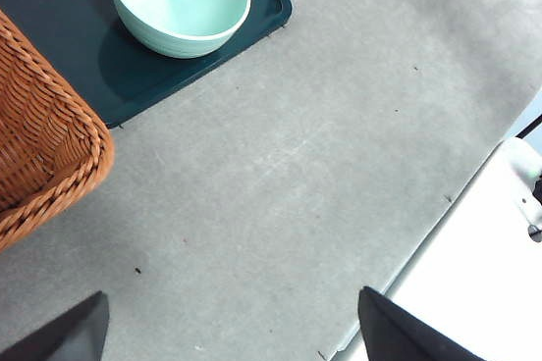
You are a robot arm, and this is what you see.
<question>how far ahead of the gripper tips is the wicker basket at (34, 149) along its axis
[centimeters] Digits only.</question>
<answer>21.8</answer>
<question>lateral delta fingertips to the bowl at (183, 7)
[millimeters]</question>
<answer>left 52</answer>
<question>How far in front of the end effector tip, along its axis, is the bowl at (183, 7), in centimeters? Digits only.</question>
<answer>36.8</answer>
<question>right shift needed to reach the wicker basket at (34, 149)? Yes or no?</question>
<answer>no</answer>
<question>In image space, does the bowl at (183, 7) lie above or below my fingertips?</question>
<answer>above</answer>
